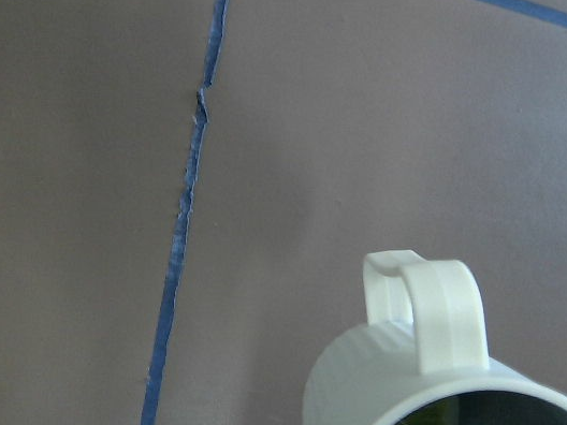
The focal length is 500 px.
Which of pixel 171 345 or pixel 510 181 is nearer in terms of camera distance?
pixel 171 345

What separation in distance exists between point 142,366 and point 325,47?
252 mm

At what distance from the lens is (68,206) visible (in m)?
0.314

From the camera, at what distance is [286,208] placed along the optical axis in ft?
1.149

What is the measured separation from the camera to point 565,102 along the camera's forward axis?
0.387 metres

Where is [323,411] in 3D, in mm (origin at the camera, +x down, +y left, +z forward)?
(71, -14, 179)

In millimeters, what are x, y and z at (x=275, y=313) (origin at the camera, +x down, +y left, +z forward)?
(74, 6, 365)

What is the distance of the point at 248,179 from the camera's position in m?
0.339

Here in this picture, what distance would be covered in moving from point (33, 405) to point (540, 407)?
310 millimetres

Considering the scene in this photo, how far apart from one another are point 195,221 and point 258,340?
3.99 inches

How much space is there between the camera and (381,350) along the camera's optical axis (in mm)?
183

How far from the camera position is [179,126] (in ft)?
1.053

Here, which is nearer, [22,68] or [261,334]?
[22,68]

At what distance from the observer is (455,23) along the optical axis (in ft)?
1.155

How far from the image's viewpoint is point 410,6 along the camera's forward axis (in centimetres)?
34.2

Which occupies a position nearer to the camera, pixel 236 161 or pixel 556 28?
pixel 236 161

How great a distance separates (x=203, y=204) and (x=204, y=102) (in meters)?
0.067

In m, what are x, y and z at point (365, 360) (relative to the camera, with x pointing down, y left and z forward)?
(0.054, -0.030, 0.182)

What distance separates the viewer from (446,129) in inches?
14.47

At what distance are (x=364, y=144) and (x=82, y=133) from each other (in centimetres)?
18.8

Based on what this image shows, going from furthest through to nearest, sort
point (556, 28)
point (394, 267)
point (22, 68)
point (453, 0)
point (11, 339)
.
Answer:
point (556, 28)
point (453, 0)
point (11, 339)
point (22, 68)
point (394, 267)

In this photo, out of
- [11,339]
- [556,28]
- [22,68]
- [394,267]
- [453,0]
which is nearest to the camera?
[394,267]

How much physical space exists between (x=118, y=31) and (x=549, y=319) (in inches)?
15.95
